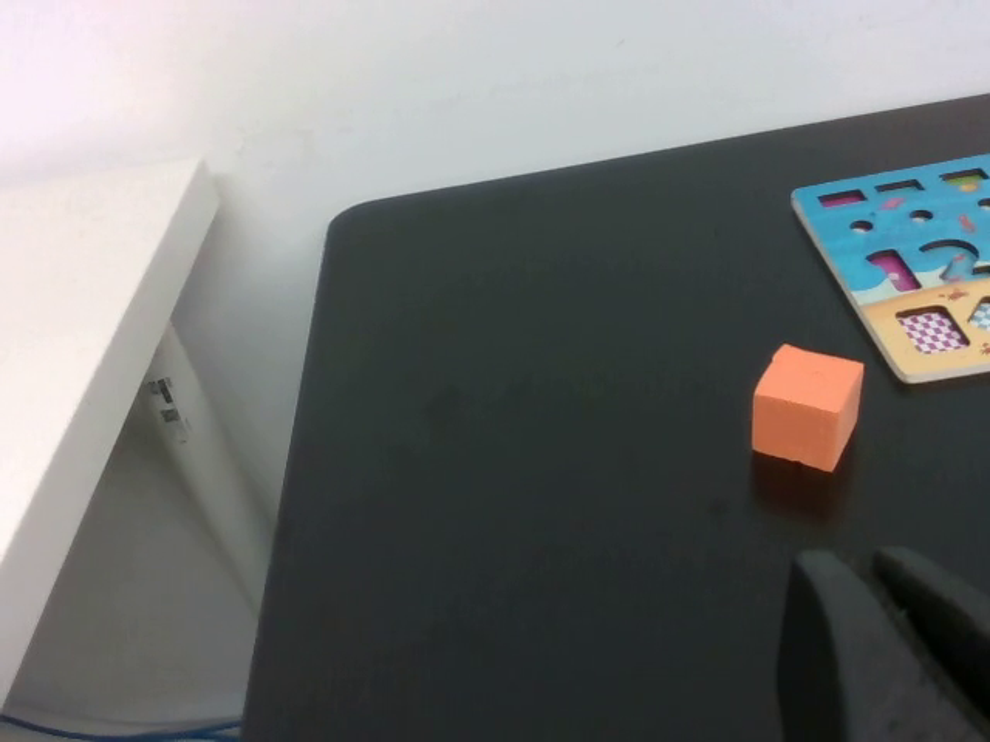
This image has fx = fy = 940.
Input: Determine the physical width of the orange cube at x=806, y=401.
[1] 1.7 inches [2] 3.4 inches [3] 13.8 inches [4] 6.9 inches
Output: 1
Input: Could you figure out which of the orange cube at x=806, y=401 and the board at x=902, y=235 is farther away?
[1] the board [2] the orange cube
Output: 1
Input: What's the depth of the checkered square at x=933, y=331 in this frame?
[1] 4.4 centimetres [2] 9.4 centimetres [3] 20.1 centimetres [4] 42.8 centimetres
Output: 4
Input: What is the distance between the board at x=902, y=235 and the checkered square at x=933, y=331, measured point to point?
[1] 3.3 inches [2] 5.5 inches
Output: 1
